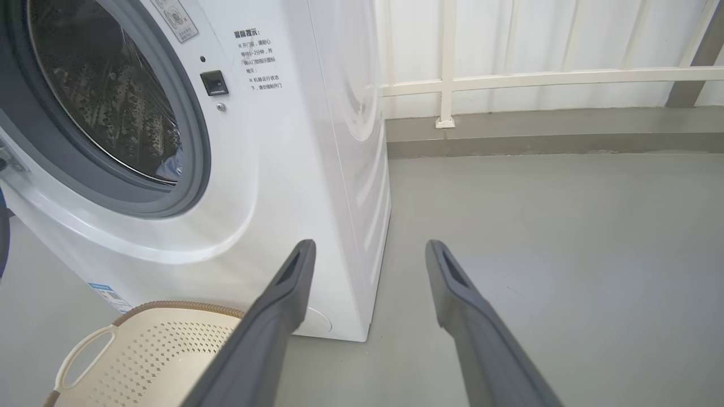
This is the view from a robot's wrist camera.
Tell me the distance from the viewpoint to the point at (353, 255). [meters] Return JSON.
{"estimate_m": 0.384}
Compute the depth of the point at (219, 256) in camera coordinates. [meters] Return JSON.
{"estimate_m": 0.387}
I want to know how far the point at (425, 297) is from the camera. [meters] Return JSON.
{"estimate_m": 0.548}
Now determine: the point at (367, 392) or the point at (108, 83), which is farther from the camera? Return JSON.
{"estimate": "point at (108, 83)"}
Tell me the distance from the viewpoint to the point at (229, 167). [meters] Return JSON.
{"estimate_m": 0.313}
what is distance of the point at (525, 292) to the camera
[meters] Return JSON.
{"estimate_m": 0.524}
How far off is the point at (108, 83) from the point at (219, 256) in meters? Return JSON.
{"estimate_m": 0.458}
